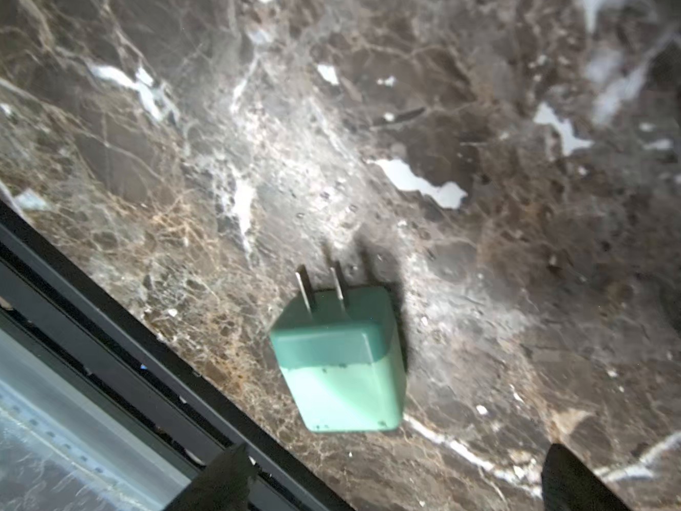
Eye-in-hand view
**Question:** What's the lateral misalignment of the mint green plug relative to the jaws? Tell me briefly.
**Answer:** Something like 1.9 centimetres left.

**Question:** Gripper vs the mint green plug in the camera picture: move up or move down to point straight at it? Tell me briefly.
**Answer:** In the picture, up.

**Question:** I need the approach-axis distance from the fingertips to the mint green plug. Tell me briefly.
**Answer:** 2.9 centimetres ahead.

